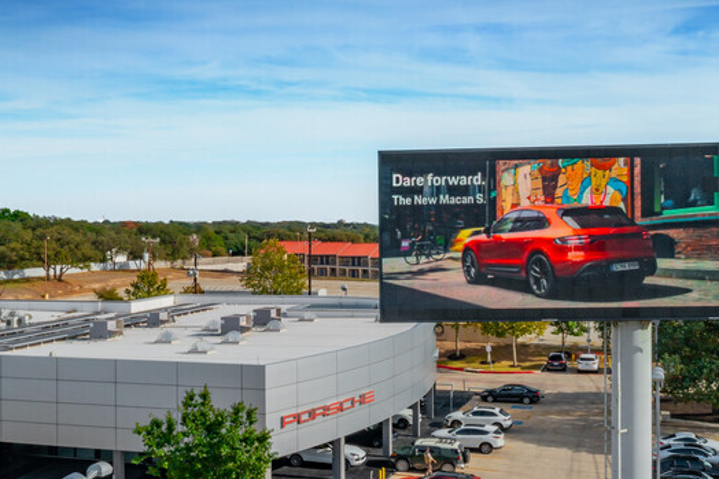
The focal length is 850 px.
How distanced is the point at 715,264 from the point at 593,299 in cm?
281

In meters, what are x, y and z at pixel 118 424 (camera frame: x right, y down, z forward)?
(-9.60, 7.38, 32.83)

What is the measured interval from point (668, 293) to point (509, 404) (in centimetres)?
3461

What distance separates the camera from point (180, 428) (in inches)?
1247

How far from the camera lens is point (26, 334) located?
41365 millimetres

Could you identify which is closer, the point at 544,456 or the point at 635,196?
the point at 635,196

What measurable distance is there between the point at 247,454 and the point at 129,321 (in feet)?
74.0

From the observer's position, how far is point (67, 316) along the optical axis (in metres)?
52.2

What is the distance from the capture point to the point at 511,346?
251 ft

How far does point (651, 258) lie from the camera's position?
19.4 metres

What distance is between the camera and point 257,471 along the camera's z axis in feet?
88.2

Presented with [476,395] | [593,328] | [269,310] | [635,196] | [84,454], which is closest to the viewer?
[635,196]

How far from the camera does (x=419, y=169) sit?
20.0 meters

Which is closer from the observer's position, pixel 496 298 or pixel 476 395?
pixel 496 298

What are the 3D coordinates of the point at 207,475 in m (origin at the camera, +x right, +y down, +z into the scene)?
(-4.84, 7.53, 26.34)

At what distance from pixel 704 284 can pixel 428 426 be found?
28485 mm

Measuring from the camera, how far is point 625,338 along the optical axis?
19098 millimetres

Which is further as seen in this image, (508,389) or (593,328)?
(593,328)

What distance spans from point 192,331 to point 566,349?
42246mm

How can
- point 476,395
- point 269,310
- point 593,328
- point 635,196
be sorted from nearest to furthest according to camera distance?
point 635,196
point 269,310
point 476,395
point 593,328

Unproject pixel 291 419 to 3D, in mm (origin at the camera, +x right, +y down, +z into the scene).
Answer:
(-2688, 7114, 32956)

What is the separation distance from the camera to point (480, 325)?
72.2 meters

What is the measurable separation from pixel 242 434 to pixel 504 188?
520 inches
